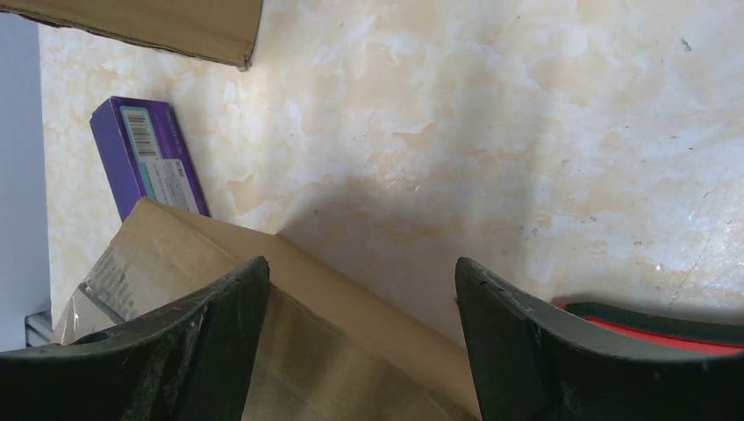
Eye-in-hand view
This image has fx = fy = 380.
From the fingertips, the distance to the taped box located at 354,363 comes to 0.036 metres.
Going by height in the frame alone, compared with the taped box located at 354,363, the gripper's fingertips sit higher.
